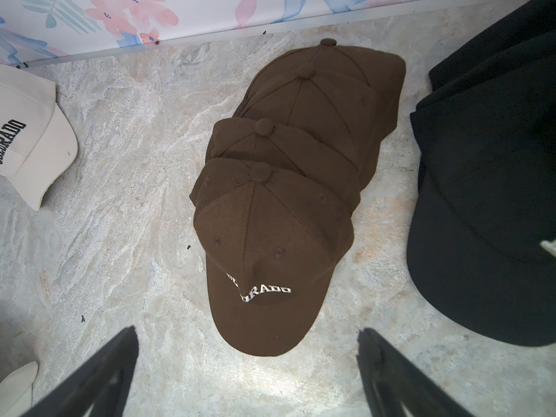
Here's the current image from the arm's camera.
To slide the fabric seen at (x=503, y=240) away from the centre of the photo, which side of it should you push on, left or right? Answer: left
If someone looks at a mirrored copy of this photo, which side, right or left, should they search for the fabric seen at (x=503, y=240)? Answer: left
